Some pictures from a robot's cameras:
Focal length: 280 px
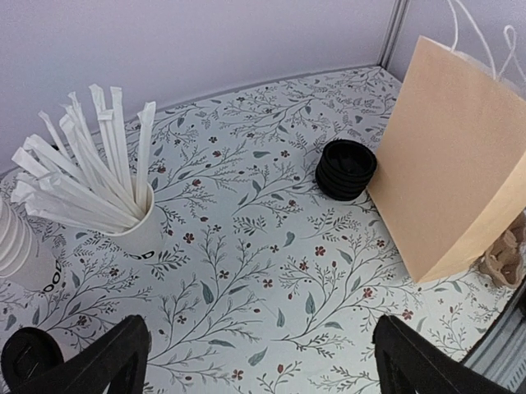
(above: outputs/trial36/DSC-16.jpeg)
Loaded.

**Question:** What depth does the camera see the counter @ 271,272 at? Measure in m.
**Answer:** 0.385

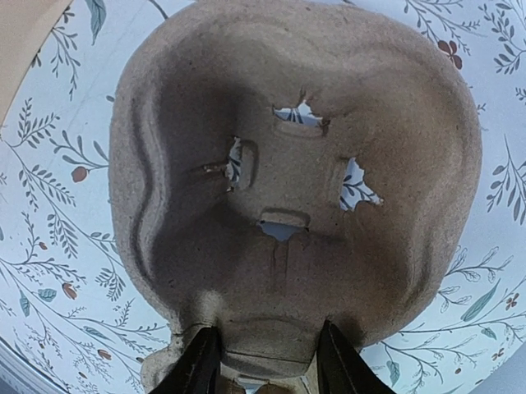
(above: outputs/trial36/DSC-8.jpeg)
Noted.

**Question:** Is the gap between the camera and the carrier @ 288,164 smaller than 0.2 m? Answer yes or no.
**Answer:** Yes

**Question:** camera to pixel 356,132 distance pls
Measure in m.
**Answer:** 0.091

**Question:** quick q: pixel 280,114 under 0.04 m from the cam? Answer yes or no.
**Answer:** No

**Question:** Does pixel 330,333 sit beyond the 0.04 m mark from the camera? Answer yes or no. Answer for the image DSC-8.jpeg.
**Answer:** Yes

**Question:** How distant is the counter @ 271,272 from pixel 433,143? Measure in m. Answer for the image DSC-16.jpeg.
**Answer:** 0.277

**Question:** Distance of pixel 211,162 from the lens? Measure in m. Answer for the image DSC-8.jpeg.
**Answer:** 0.096

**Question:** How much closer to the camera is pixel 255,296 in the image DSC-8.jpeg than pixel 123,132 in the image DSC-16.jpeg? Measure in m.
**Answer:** 0.190

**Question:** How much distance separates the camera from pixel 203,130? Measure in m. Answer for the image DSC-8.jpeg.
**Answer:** 0.085

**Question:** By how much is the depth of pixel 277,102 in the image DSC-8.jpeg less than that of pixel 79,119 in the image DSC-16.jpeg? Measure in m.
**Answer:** 0.159

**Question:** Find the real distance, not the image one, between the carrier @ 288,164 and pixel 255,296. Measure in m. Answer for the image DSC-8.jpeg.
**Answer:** 0.049

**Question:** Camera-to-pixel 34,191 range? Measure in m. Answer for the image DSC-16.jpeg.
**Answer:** 0.182

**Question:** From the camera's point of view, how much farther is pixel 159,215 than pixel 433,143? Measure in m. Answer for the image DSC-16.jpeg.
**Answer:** 0.136

